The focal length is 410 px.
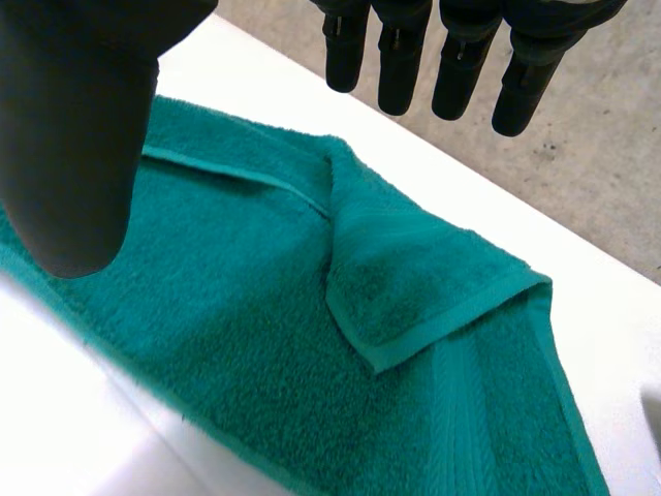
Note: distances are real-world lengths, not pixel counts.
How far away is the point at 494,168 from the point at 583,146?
0.356ft

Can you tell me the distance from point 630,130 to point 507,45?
17.9 centimetres

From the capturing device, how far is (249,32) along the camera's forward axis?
2.382 ft

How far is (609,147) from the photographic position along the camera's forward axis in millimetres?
488

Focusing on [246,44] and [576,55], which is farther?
[246,44]

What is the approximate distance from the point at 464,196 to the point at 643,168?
8.16 inches

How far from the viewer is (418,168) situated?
0.536 meters

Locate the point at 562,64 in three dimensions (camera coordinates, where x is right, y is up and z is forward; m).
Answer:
(0.286, 0.219, 0.489)

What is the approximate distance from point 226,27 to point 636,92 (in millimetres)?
624

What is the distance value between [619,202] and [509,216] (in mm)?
136

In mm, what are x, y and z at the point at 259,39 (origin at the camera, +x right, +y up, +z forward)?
(-119, 364, 720)

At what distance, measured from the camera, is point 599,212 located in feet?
1.686

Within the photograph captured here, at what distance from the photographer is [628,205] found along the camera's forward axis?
19.48 inches

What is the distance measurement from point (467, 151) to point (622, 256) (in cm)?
24.0

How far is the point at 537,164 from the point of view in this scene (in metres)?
0.537

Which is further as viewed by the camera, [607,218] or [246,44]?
[246,44]

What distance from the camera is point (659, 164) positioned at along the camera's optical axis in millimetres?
468

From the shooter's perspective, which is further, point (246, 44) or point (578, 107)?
point (246, 44)

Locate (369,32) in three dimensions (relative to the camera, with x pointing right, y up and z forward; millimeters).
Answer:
(64, 319, 608)

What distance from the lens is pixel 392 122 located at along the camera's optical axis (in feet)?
2.040

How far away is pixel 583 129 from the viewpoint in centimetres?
49.8
